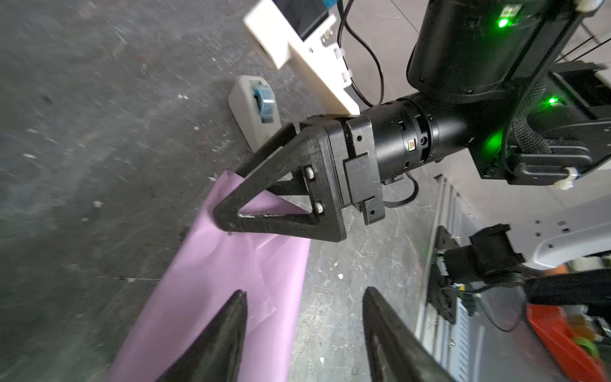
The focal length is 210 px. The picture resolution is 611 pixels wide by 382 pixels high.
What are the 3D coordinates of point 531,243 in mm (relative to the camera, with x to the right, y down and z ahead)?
(341, 88, 322)

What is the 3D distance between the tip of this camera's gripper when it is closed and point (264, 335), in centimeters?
3.9

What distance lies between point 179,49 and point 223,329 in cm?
40.8

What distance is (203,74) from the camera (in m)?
0.350

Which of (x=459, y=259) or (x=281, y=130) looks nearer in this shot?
(x=281, y=130)

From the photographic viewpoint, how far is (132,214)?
0.221 metres

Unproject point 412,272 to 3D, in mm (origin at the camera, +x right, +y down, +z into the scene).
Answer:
(206, 164, 407)

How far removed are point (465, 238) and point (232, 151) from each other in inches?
24.53

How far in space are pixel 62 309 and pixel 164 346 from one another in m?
0.150

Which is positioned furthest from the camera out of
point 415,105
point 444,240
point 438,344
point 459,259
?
point 444,240

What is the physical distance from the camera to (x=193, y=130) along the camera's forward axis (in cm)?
29.6

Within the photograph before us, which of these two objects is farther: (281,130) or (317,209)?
(281,130)

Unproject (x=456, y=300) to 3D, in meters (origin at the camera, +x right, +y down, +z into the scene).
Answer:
(0.302, 0.224, 0.425)

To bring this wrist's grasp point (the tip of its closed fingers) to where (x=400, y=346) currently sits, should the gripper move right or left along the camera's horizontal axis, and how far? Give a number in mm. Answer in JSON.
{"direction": "right", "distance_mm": 28}

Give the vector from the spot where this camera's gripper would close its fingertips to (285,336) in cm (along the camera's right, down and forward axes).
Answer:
(-1.0, 3.0, 2.5)

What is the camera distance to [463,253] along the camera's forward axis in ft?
1.370

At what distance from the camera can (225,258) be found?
124 millimetres

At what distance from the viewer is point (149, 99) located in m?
0.283

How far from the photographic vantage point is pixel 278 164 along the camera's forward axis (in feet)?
0.396

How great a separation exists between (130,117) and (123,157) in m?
0.054

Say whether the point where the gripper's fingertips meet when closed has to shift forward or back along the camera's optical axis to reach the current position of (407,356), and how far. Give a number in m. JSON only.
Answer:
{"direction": "back", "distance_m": 0.035}

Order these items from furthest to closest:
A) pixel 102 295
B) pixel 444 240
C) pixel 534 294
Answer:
pixel 534 294 → pixel 444 240 → pixel 102 295

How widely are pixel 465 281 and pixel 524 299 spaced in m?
0.370

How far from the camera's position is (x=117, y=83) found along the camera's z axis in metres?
0.270

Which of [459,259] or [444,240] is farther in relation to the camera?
[444,240]

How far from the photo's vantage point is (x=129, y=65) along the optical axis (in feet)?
0.948

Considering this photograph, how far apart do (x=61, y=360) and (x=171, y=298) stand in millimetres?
146
